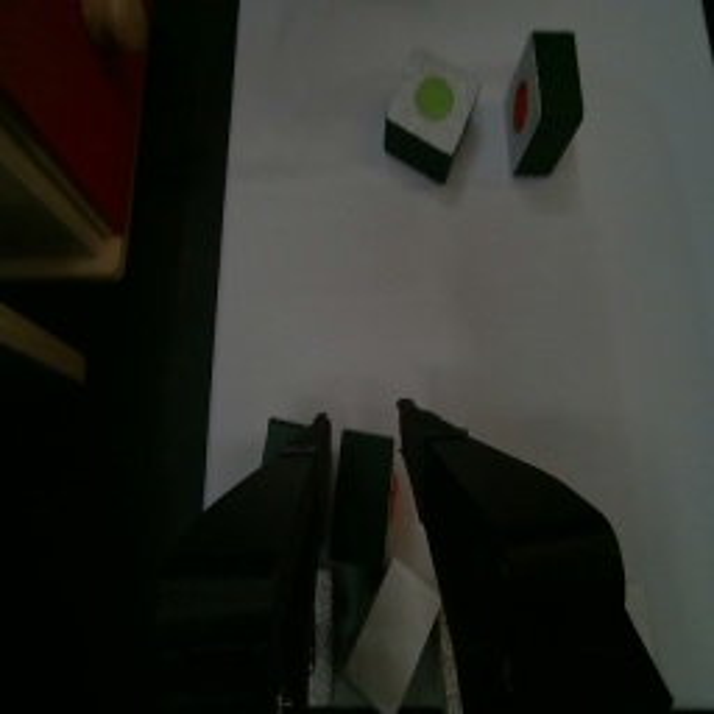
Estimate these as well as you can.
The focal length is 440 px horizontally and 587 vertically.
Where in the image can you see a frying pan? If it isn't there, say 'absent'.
absent

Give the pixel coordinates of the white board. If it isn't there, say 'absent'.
(x=419, y=308)

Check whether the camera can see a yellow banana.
nope

